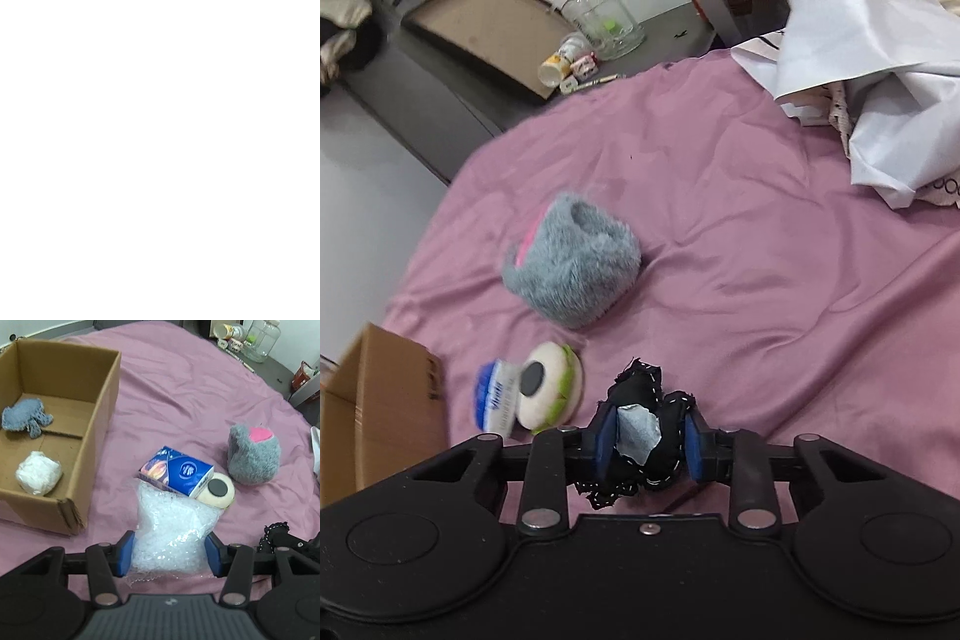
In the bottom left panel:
Taking 10 centimetres as the threshold, is the blue tissue pack located at x=176, y=470 beyond it from the camera?
a) Yes
b) No
Answer:
a
For this image, determine the depth of the white wrapped ball located at x=38, y=472.
a) 10.3 centimetres
b) 19.2 centimetres
Answer:
b
What is the depth value of the pink bedsheet located at x=202, y=390?
a) 80.0 centimetres
b) 39.0 centimetres
c) 19.0 centimetres
Answer:
b
